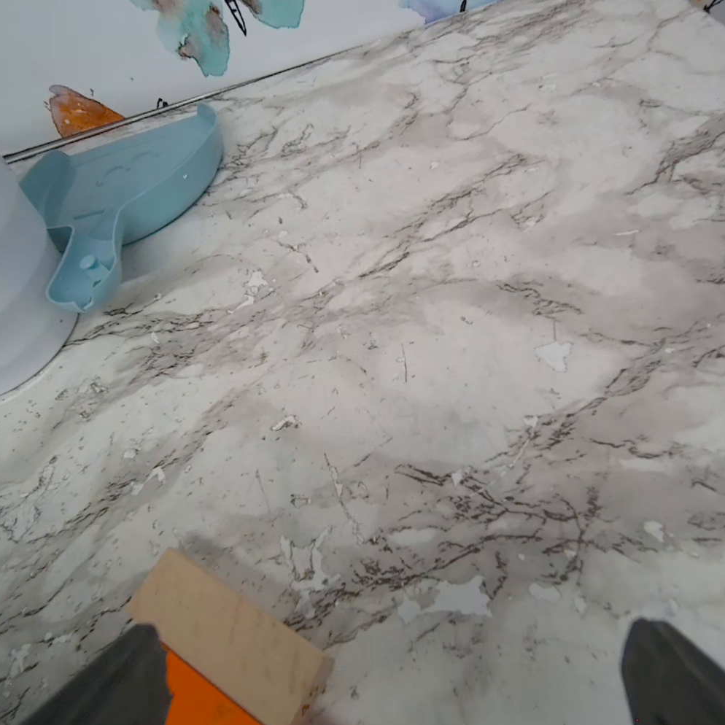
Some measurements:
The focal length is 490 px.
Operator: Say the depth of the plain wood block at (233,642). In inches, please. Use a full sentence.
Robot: The range from the camera to the plain wood block at (233,642) is 6.7 in.
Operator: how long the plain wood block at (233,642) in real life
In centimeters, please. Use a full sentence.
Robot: The real-world length of the plain wood block at (233,642) comes to approximately 7.6 cm.
